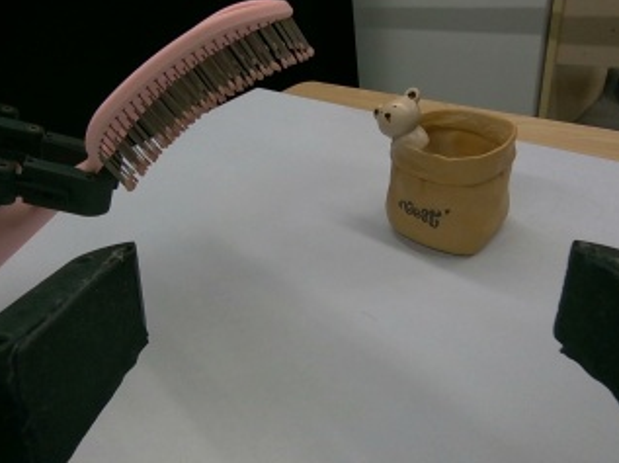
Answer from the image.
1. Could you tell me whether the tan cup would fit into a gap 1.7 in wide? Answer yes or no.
No
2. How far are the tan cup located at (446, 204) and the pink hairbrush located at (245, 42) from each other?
6.1 in
